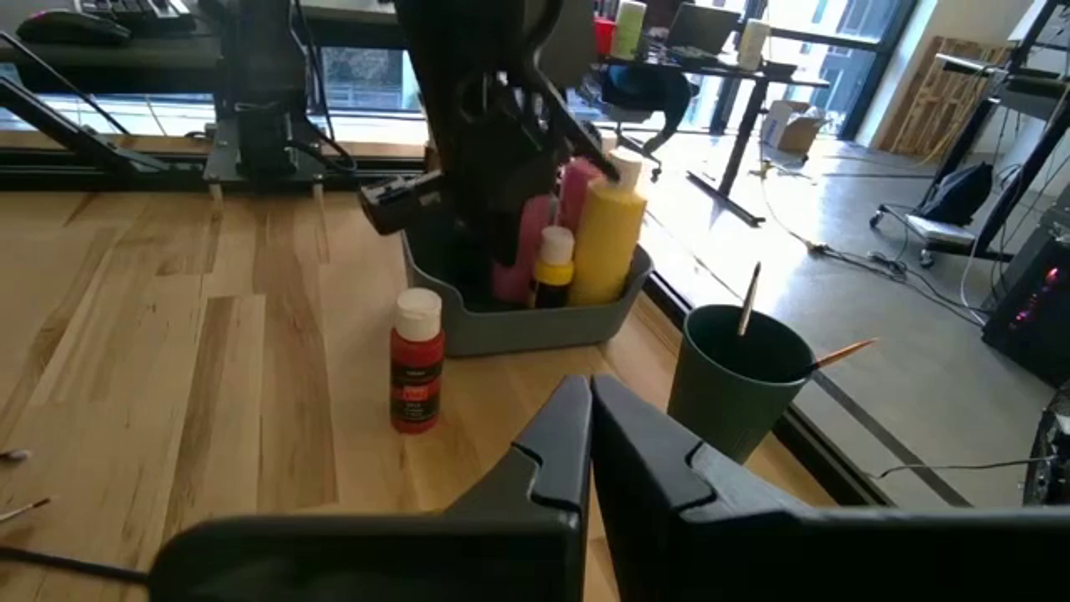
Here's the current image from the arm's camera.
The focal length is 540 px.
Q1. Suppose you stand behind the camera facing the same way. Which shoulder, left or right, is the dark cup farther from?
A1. left

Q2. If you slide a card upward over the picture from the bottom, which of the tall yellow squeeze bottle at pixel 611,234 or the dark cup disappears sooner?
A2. the dark cup

